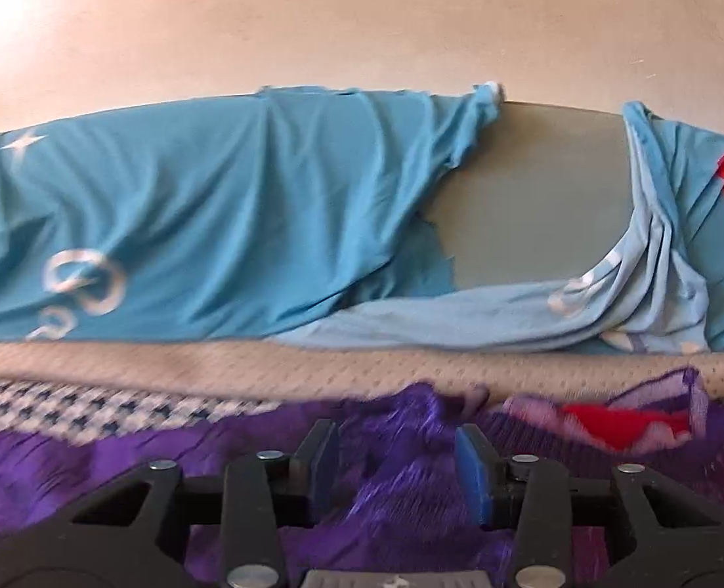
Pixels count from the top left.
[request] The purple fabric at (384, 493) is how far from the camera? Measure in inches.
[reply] Approx. 6.8 in
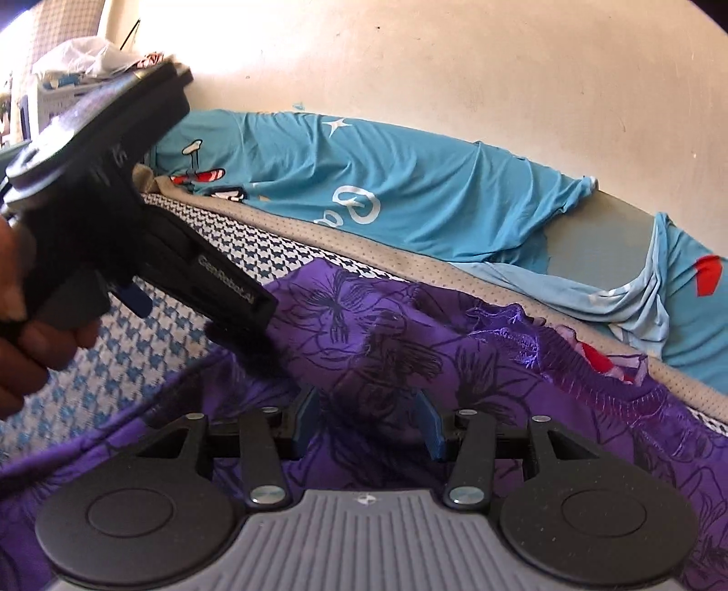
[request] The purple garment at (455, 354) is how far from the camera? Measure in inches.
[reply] Approx. 8.3 in
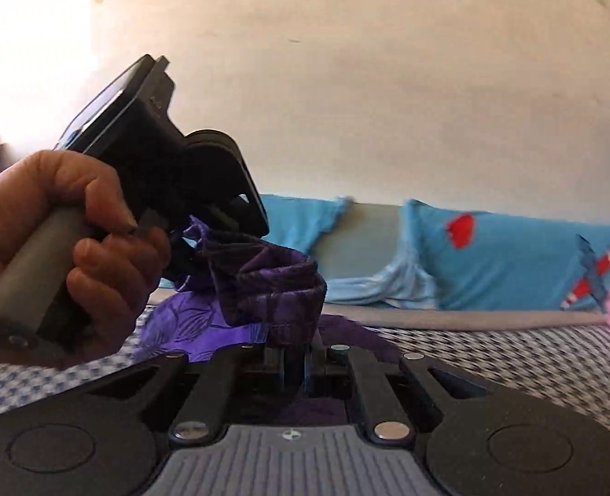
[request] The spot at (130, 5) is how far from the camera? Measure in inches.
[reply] Approx. 21.6 in
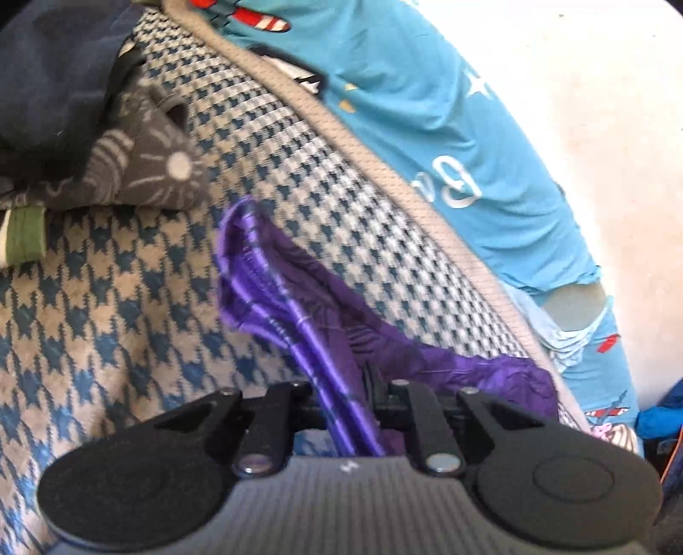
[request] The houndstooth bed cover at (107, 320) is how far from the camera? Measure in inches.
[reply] Approx. 4.5 in
